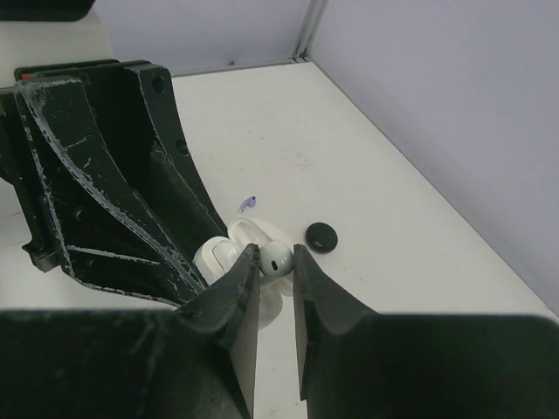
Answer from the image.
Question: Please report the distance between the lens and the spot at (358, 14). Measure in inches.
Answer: about 28 inches

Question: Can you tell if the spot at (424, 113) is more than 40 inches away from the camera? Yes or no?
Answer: no

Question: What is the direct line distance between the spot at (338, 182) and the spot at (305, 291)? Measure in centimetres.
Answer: about 52 centimetres

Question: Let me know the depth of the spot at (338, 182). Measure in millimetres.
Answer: about 598 millimetres

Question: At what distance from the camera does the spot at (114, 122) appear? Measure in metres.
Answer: about 0.17 metres

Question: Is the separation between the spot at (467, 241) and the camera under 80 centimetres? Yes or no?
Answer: yes

